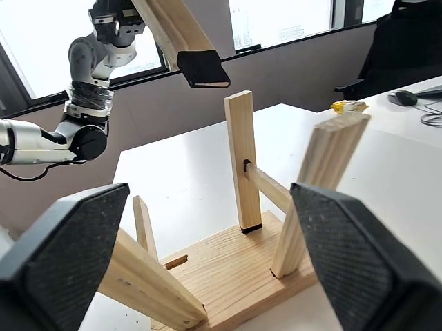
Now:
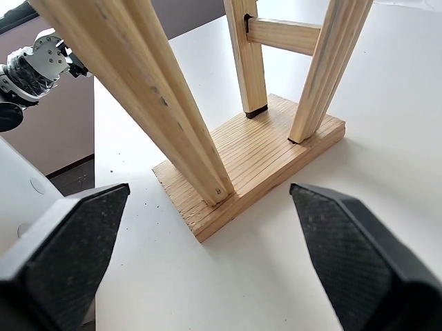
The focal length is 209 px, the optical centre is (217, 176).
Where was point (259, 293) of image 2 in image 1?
out of view
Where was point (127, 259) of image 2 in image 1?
out of view
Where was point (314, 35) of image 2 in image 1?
[287, 201]
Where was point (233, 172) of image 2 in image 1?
[212, 294]
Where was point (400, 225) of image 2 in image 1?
out of view
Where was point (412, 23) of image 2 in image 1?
[400, 155]
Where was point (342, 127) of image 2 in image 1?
hidden
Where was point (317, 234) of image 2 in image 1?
on the gripper
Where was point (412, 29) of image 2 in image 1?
[399, 162]
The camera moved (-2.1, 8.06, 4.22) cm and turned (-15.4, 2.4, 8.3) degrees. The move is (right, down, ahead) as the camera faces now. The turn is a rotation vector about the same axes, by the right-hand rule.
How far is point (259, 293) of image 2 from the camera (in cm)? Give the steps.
Match in image 1: out of view, so can't triangulate
Depth ≈ 18.7 cm
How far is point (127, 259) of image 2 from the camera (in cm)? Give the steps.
Match in image 1: out of view, so can't triangulate
Depth ≈ 24.7 cm
